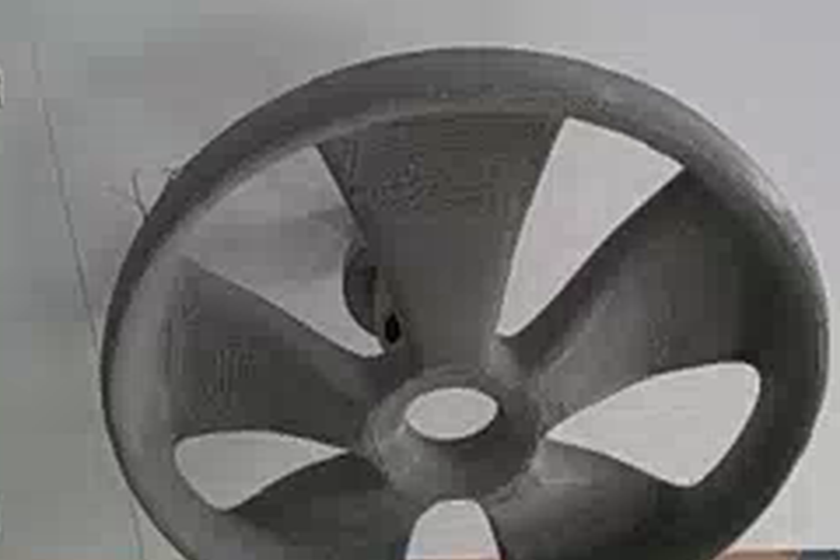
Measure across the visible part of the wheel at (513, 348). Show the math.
Real size ≈ 27.6 cm
Endpoints: (106, 348), (824, 348)
Size in the image = 824 - 106 = 718 px
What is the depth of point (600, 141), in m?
0.42
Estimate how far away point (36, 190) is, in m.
0.44
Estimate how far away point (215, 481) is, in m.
0.56
